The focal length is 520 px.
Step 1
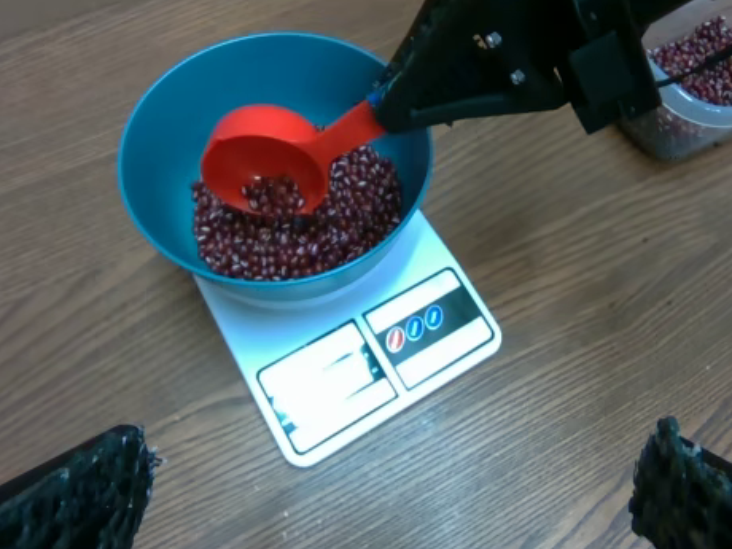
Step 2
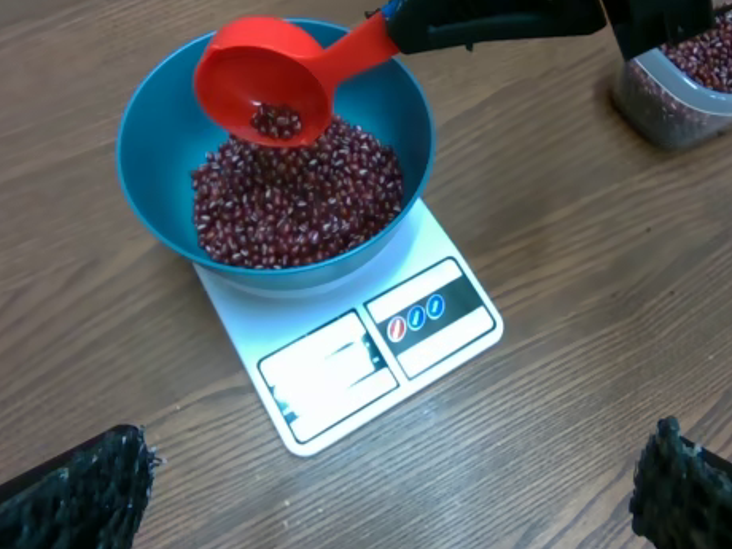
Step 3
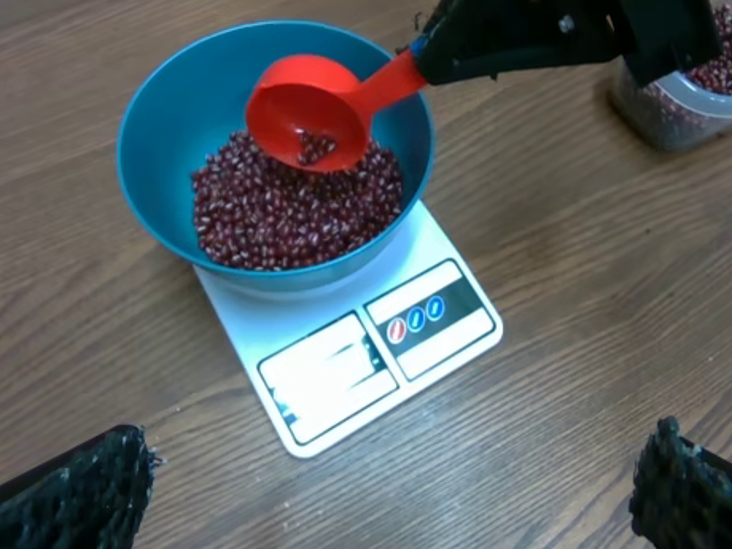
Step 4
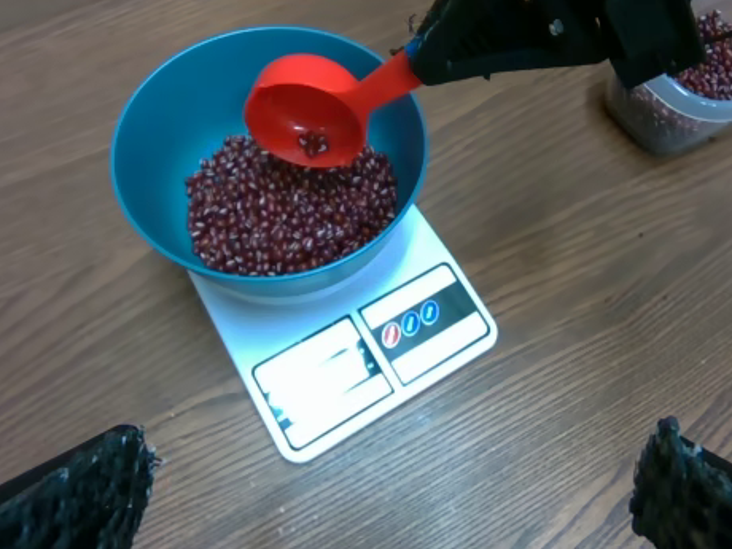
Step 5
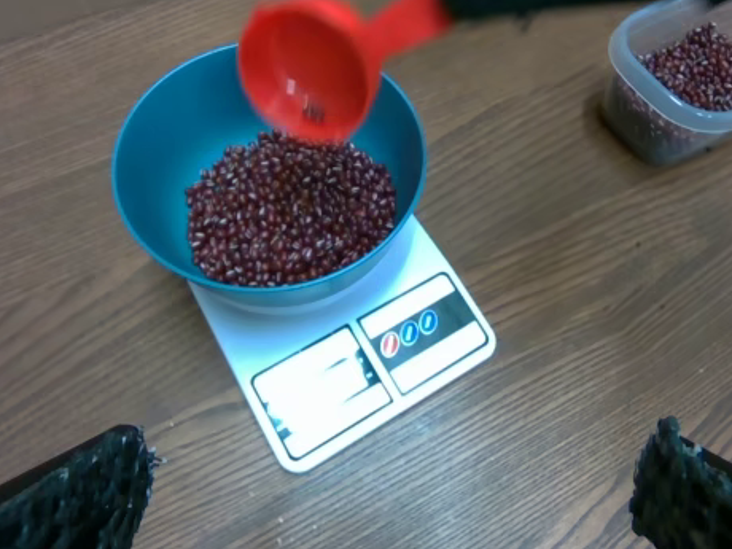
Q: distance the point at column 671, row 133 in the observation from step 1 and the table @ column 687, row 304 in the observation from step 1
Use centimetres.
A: 12.8
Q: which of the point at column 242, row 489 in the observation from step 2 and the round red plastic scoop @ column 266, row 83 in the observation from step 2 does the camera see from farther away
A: point at column 242, row 489 in the observation from step 2
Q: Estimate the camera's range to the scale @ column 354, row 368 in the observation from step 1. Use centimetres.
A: 31.5
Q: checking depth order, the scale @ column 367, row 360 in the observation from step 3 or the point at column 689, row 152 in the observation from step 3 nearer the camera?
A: scale @ column 367, row 360 in the observation from step 3
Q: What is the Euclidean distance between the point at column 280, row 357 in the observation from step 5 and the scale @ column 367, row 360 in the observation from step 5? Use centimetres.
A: 5.3
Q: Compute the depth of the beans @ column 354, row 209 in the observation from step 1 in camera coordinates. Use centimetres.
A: 31.6
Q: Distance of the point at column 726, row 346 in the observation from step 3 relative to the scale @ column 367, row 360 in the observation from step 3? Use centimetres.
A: 24.3
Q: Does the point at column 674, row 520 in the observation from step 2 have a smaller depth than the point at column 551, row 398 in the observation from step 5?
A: yes
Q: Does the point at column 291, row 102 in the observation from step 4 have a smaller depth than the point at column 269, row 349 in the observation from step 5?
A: yes
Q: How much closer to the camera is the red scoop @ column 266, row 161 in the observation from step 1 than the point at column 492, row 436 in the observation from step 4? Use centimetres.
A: 4.8
